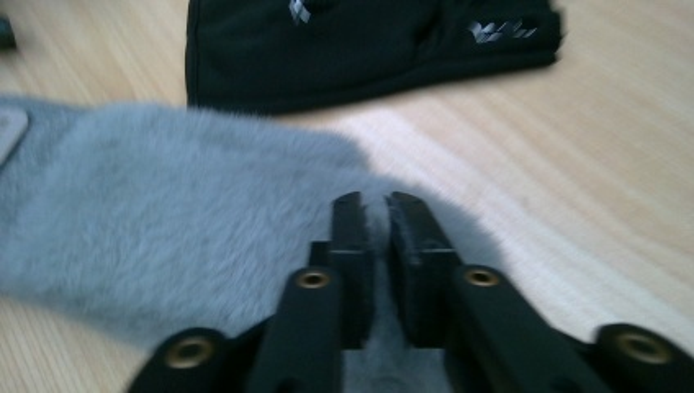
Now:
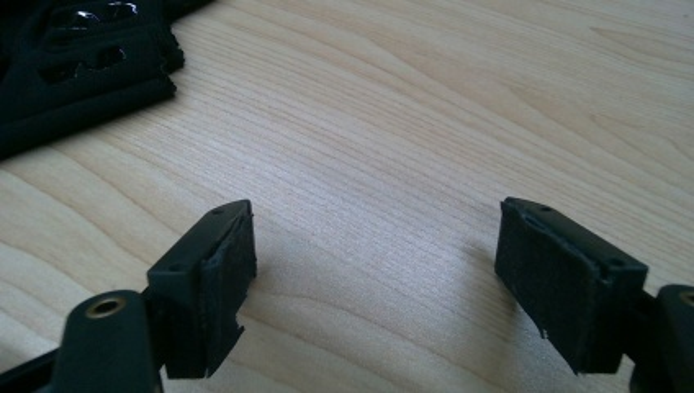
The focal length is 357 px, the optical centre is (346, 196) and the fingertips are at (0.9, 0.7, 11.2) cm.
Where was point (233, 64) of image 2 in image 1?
[600, 45]
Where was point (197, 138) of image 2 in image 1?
[576, 102]
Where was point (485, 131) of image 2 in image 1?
out of view
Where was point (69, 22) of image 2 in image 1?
out of view
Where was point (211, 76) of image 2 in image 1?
[583, 52]
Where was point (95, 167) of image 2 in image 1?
[497, 107]
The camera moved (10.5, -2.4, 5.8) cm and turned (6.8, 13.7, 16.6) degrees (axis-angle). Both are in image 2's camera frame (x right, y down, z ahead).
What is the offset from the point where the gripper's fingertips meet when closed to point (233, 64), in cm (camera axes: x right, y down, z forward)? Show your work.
Same point in image 1: (600, 45)
Lens distortion: small
Without the rotation = (600, 45) rotated by (-6.8, -13.7, -16.6) degrees = (443, 61)
Disparity in x = 443 - 233 = 210 px
Pixels from centre = 443 - 346 = 97 px
Depth = (focal length * move right - pixels from centre * move ahead) / disparity = (357 * 10.5 - 97 * 5.8) / 210 = (3748.5 - 562.6) / 210 = 3185.9 / 210 = 15.2 cm
Right of the camera = (x - centre x) * depth / focal length = (233 - 346) * 15.2 / 357 = -4.8 cm
Down from the camera = (y - centre y) * depth / focal length = (64 - 196) * 15.2 / 357 = -5.6 cm
From the fingertips = (right, down, depth) - fingertips = (-4.8, -5.6, 15.2) - (0.9, 0.7, 11.2) = (-5.7, -6.3, 4.0) cm
Would closing now pinch that exact spot? no
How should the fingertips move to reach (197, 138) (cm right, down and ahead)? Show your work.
Same point in image 1: (576, 102)
Lens distortion: small
Without the rotation = (576, 102) rotated by (-6.8, -13.7, -16.6) degrees = (441, 111)
Disparity in x = 441 - 197 = 244 px
Pixels from centre = 441 - 346 = 95 px
Depth = (focal length * move right - pixels from centre * move ahead) / disparity = (357 * 10.5 - 95 * 5.8) / 244 = (3748.5 - 551) / 244 = 3197.5 / 244 = 13.1 cm
Right of the camera = (x - centre x) * depth / focal length = (197 - 346) * 13.1 / 357 = -5.5 cm
Down from the camera = (y - centre y) * depth / focal length = (138 - 196) * 13.1 / 357 = -2.1 cm
From the fingertips = (right, down, depth) - fingertips = (-5.5, -2.1, 13.1) - (0.9, 0.7, 11.2) = (-6.4, -2.8, 1.9) cm
Would closing now pinch that exact spot? no
